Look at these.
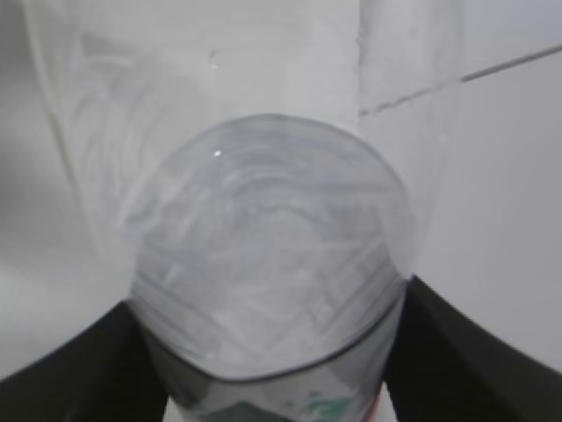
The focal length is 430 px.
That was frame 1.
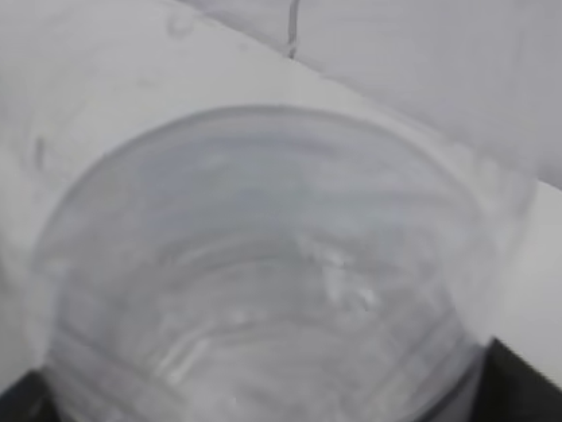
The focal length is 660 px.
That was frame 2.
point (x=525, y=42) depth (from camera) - 34.9 cm
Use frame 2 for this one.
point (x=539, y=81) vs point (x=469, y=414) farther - point (x=539, y=81)
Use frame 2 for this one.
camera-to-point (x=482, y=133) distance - 38.8 cm
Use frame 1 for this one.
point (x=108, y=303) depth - 25.7 cm
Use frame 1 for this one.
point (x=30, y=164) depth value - 24.7 cm
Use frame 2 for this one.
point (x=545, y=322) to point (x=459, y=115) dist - 16.0 cm
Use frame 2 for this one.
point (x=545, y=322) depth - 27.4 cm
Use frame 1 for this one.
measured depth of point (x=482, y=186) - 38.5 cm
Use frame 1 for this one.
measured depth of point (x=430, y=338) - 8.1 cm
